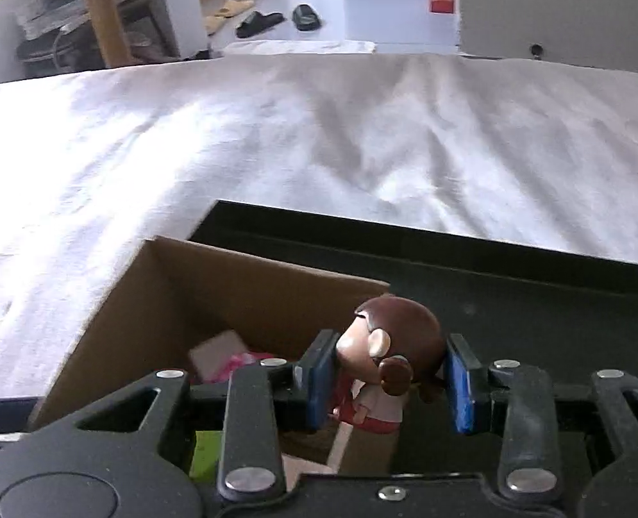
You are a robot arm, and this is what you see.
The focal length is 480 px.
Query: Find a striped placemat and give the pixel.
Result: I can't answer that: there isn't a striped placemat in the photo.
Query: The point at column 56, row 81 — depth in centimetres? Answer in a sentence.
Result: The distance between the lens and the point at column 56, row 81 is 85.5 centimeters.
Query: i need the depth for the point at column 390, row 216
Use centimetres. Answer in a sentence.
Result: The point at column 390, row 216 sits 41.5 centimeters from the camera.
